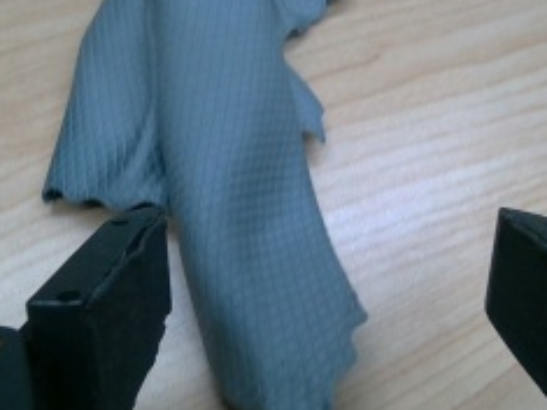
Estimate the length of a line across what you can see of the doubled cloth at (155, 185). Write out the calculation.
True size ≈ 7.5 cm
Opposite edges: (47, 184), (310, 187)
Size in pixels = √((310 - 47)² + (187 - 184)²) = 263 px
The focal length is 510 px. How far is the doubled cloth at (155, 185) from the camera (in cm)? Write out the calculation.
Depth = focal length × true size / size in pixels = 510 × 7.5 / 263 = 14.5 cm
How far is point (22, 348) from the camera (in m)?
0.064
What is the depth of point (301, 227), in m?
0.137
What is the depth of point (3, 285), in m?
0.135
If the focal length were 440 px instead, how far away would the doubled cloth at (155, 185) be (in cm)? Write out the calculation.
Depth = focal length × true size / size in pixels = 440 × 7.5 / 263 = 12.5 cm
